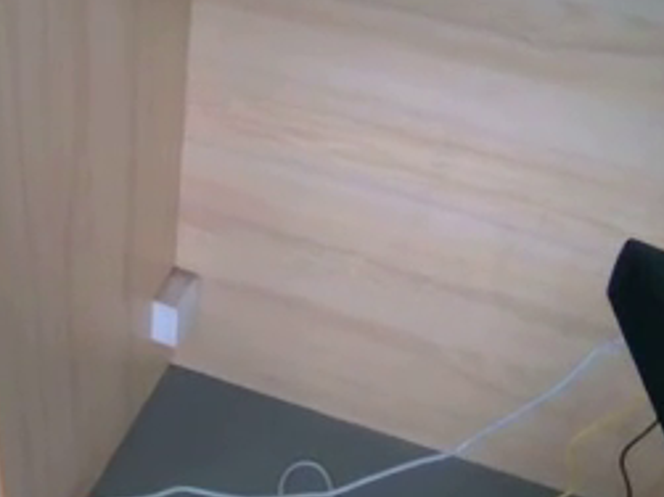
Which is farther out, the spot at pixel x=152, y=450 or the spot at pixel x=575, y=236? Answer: spot at pixel x=152, y=450
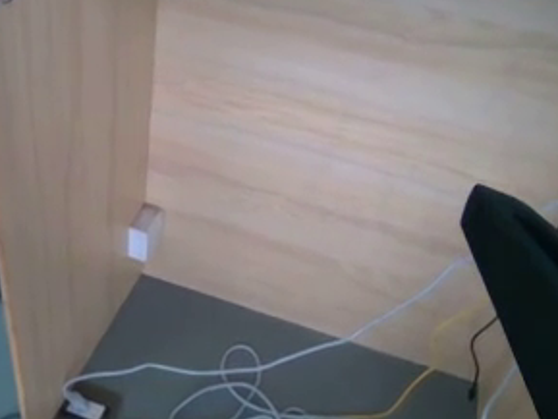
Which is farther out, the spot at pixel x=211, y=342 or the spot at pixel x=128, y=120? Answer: spot at pixel x=211, y=342
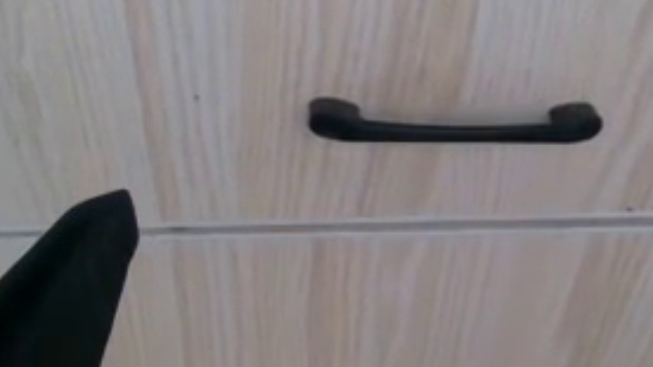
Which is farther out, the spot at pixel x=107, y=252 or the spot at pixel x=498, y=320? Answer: spot at pixel x=498, y=320
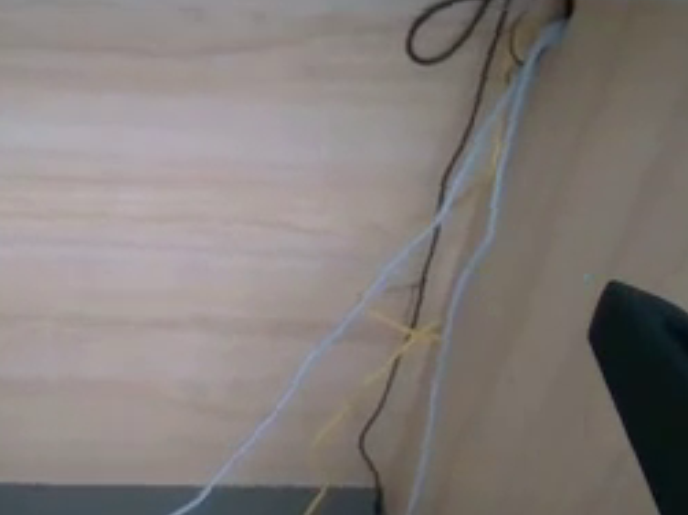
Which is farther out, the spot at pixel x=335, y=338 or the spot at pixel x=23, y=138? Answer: spot at pixel x=335, y=338
